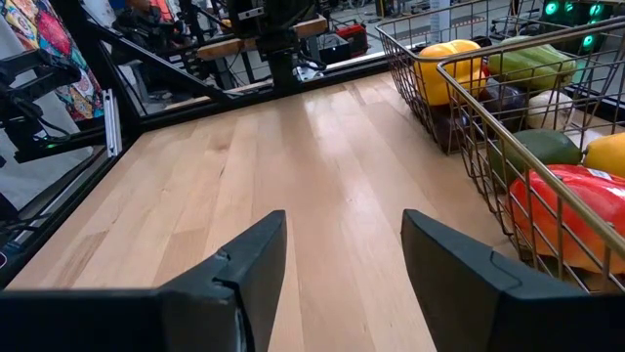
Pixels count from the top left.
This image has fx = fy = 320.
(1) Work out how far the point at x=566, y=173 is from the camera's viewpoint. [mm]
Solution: 215 mm.
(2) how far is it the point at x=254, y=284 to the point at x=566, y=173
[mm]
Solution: 238 mm.
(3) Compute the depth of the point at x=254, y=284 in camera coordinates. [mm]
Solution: 70 mm.
